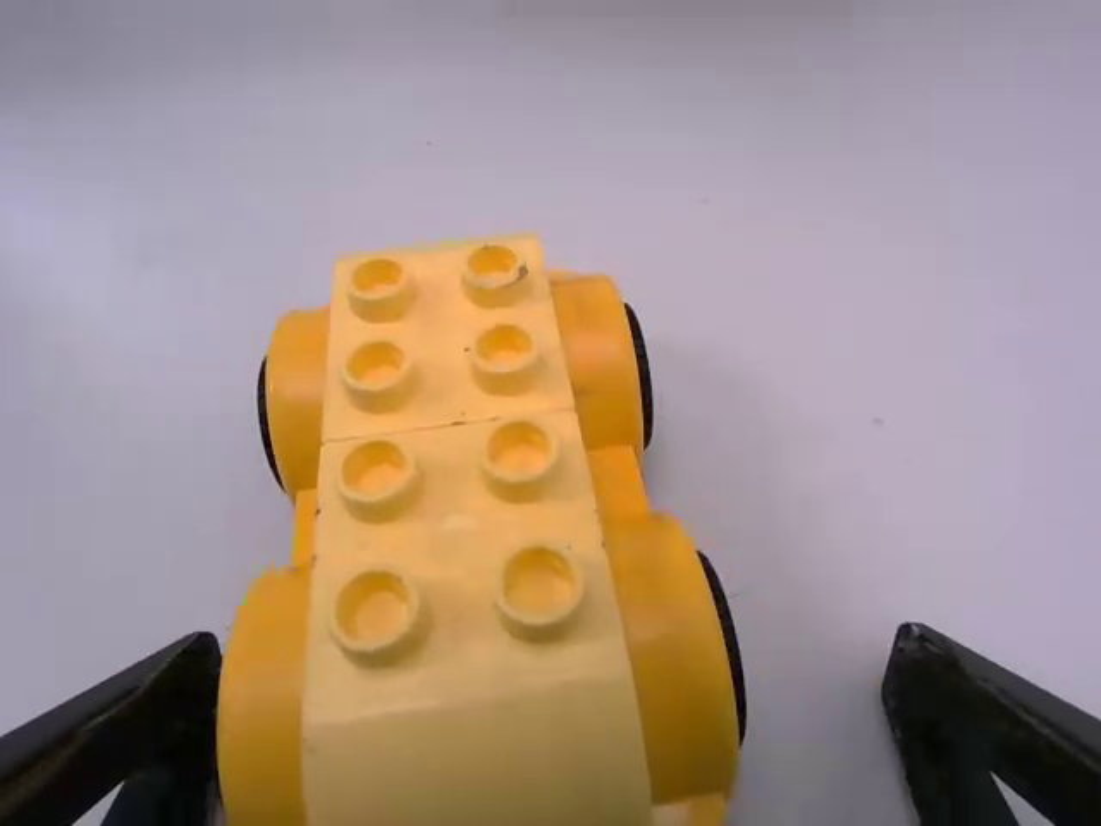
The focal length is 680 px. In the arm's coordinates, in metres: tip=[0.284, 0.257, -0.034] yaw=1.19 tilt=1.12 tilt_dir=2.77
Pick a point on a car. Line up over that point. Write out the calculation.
Car: pixel (456, 501)
Going straight down, the gripper lands at: (557, 668)
Offset right in the picture ~ -0.010 m
Offset up in the picture ~ 0.008 m
Picture right, in the arm's axes = (cos(yaw), sin(yaw)) = (cos(1.19), sin(1.19)) = (0.372, 0.928)
Picture up, in the arm's axes = (-sin(yaw), cos(yaw)) = (-0.928, 0.372)
Move = offset right * picture right + offset up * picture up = -0.010 * (0.372, 0.928) + 0.008 * (-0.928, 0.372) = (-0.011, -0.006) m
Target = tip + move = (0.284, 0.257) + (-0.011, -0.006) = (0.273, 0.251) m
Distance to move = sqrt((-0.011)**2 + (-0.006)**2) = 0.013 m
Lined up already (within 0.02 m)? 0.013 < 0.02, so yes
